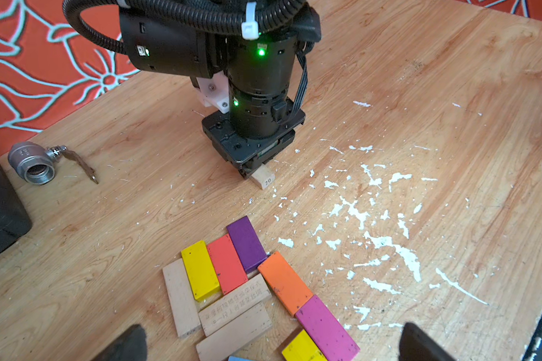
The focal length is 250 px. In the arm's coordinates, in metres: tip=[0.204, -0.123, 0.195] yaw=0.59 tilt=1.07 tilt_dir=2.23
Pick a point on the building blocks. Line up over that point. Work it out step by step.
Building blocks: pixel (246, 307)
Where the gripper would land: (294, 359)
Error right in the image ≈ -0.048 m
Error up in the image ≈ 0.044 m
Image right, in the arm's axes = (cos(yaw), sin(yaw)) = (cos(0.59), sin(0.59)) = (0.831, 0.556)
Image up, in the arm's axes = (-sin(yaw), cos(yaw)) = (-0.556, 0.831)
Move = error right × image right + error up × image up = -0.048 × (0.831, 0.556) + 0.044 × (-0.556, 0.831) = (-0.064, 0.010) m
Target = tip + move = (0.204, -0.123) + (-0.064, 0.010) = (0.140, -0.113) m
Length of the move = √((-0.064)² + 0.010²) = 0.065 m
Lined up before the move (within 0.02 m)? 0.065 ≥ 0.02, so no
